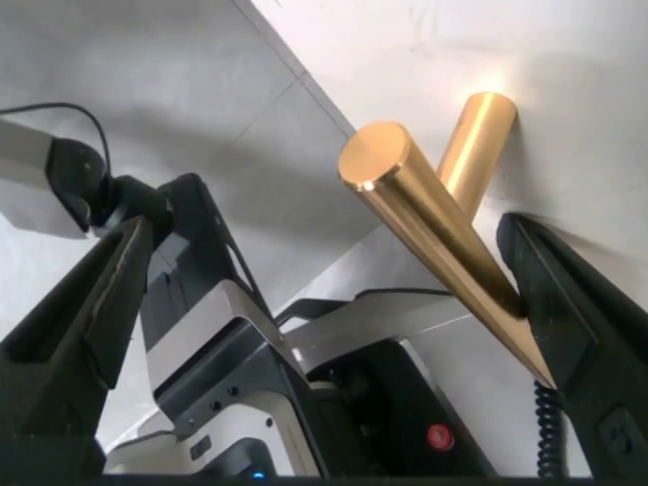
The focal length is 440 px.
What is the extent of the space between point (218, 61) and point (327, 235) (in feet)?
1.416

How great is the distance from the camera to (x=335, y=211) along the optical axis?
2.905ft

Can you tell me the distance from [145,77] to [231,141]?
159 mm

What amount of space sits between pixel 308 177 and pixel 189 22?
0.326 meters

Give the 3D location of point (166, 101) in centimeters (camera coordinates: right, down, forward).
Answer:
(-23.3, -20.9, 63.6)

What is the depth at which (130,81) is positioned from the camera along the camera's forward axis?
606mm

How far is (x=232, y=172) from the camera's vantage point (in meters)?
0.757

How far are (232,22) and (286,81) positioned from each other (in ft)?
0.378

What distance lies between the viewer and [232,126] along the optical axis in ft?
2.257

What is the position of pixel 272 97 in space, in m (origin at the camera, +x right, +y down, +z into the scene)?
(-0.081, -0.223, 0.672)

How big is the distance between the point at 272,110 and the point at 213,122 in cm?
9.2

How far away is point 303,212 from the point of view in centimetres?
86.7

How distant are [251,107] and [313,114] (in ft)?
0.337

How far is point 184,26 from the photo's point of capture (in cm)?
57.1

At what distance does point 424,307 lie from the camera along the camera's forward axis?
0.596 meters

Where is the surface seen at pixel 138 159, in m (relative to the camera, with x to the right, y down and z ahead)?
(-0.303, -0.136, 0.700)

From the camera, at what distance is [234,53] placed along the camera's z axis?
60.9 centimetres

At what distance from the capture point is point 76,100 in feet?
1.997
